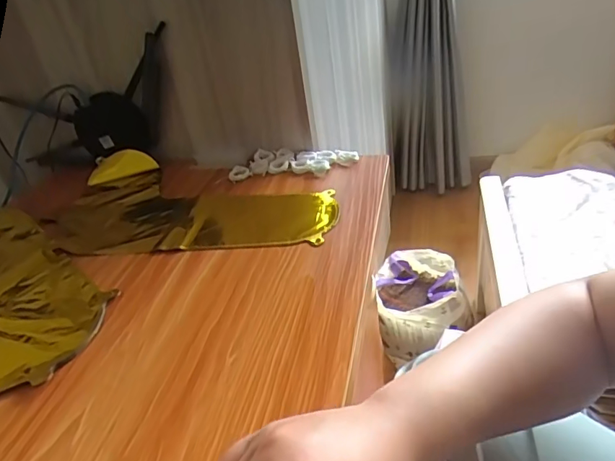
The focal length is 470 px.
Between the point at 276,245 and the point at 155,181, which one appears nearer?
the point at 276,245

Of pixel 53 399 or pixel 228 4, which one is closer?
pixel 53 399

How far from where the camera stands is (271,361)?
385mm

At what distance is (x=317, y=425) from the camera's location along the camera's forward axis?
263mm

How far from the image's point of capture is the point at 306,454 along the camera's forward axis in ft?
0.762

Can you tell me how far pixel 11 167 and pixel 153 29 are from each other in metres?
0.385

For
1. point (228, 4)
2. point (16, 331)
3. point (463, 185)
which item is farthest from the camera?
point (463, 185)

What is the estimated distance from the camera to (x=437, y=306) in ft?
3.750

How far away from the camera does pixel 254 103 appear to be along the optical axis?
681 mm

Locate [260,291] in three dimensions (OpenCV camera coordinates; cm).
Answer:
(-4.6, 6.0, 46.5)

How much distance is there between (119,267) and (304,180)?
0.258 meters

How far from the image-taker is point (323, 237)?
51.9cm

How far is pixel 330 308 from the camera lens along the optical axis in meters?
0.419

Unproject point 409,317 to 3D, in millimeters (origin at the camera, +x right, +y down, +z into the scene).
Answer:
(258, 219, 1180)

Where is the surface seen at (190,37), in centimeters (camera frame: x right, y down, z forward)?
(-15.8, -26.3, 64.1)

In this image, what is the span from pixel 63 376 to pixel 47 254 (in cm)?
21.6

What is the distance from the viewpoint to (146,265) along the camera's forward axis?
1.702 ft

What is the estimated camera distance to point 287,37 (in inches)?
24.21

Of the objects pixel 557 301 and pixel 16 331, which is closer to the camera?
pixel 557 301

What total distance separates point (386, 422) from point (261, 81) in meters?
0.514

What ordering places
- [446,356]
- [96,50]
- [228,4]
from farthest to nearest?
1. [96,50]
2. [228,4]
3. [446,356]

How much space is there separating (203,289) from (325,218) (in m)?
0.167

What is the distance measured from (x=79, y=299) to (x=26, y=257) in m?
0.133
